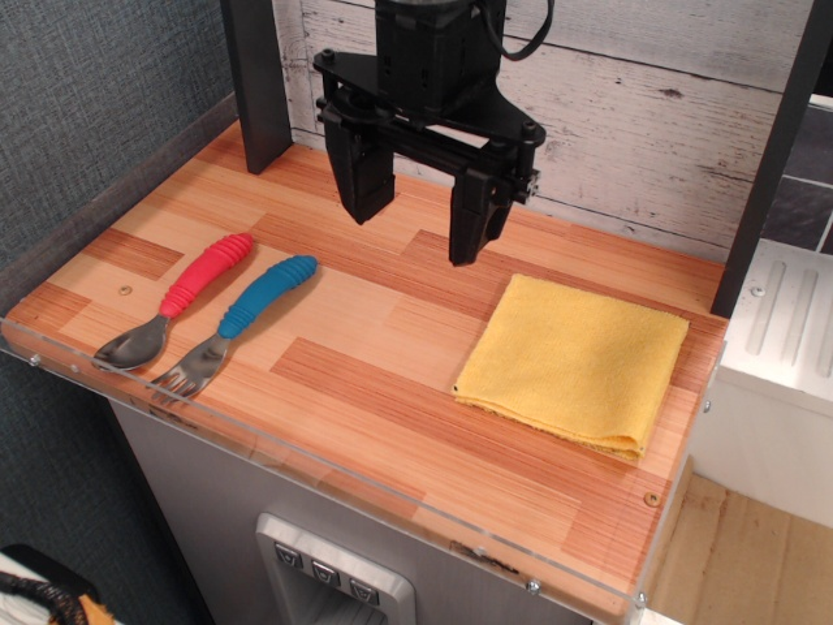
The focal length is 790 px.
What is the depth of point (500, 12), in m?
0.294
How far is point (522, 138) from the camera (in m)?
0.279
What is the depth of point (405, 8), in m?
0.257
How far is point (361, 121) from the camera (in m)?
0.318
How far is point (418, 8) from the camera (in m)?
0.256
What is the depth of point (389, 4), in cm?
25.9
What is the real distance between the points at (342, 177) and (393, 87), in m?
0.055
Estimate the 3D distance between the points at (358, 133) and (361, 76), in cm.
2.3
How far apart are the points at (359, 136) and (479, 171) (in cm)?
5.7
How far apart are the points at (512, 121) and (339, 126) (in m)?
0.072
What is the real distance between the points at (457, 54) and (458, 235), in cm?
7.0
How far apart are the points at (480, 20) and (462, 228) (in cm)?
7.7
